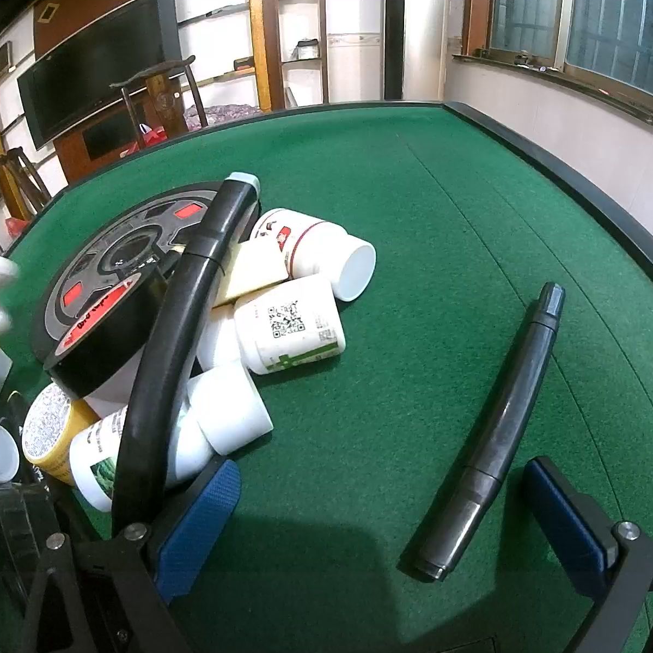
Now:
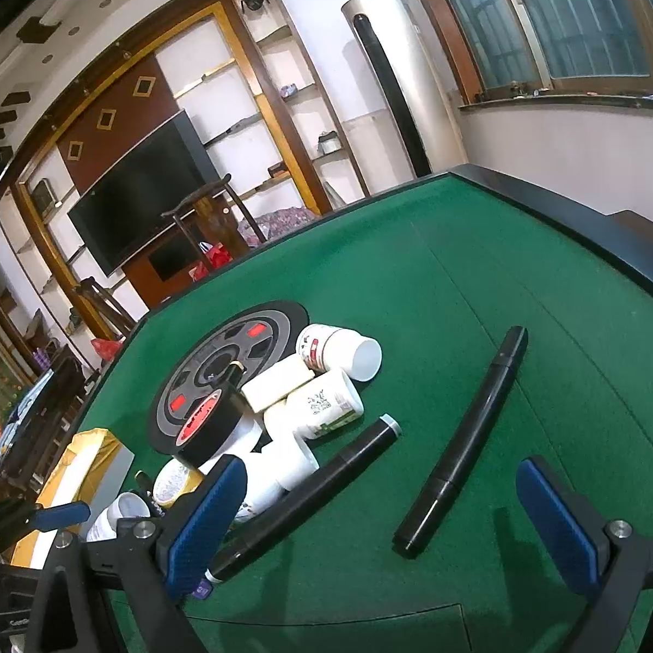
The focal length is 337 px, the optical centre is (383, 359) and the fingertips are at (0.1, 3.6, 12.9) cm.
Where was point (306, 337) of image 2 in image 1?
[272, 222]
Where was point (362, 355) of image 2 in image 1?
[354, 265]
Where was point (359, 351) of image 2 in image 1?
[352, 259]
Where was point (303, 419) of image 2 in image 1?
[254, 341]
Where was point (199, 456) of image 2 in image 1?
[87, 379]
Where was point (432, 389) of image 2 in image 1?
[439, 329]
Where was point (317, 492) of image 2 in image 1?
[272, 462]
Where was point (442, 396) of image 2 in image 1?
[454, 342]
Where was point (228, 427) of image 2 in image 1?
[131, 333]
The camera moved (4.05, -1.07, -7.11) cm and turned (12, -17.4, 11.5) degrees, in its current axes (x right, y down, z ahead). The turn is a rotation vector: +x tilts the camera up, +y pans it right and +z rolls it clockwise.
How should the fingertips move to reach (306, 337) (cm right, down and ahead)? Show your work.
Match in image 1: (272, 222)
Lens distortion: too large to triangulate
Estimated depth ~ 24.5 cm
Right of the camera = (x - centre x) * depth / focal length = (306 - 383) * 24.5 / 337 = -5.6 cm
Down from the camera = (y - centre y) * depth / focal length = (337 - 359) * 24.5 / 337 = -1.6 cm
Offset = (right, down, depth) - fingertips = (-5.6, -1.6, 24.5) - (0.1, 3.6, 12.9) = (-5.7, -5.2, 11.6) cm
Is that point where the fingertips would close? no
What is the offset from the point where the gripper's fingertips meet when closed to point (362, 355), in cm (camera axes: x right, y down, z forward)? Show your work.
Match in image 1: (354, 265)
Lens distortion: small
Corrected for the turn = (354, 265) rotated by (-12, 17.4, -11.5) degrees = (446, 334)
Disparity in x = 446 - 362 = 84 px
Pixels from centre = 446 - 383 = 63 px
Depth = (focal length * move right - pixels from centre * move ahead) / disparity = (337 * 4.05 - 63 * (-7.11)) / 84 = (1364.85 - (-447.93)) / 84 = 1812.78 / 84 = 21.6 cm
Right of the camera = (x - centre x) * depth / focal length = (362 - 383) * 21.6 / 337 = -1.3 cm
Down from the camera = (y - centre y) * depth / focal length = (355 - 359) * 21.6 / 337 = -0.3 cm
Offset = (right, down, depth) - fingertips = (-1.3, -0.3, 21.6) - (0.1, 3.6, 12.9) = (-1.4, -3.9, 8.7) cm
Is that point where the fingertips would close? no
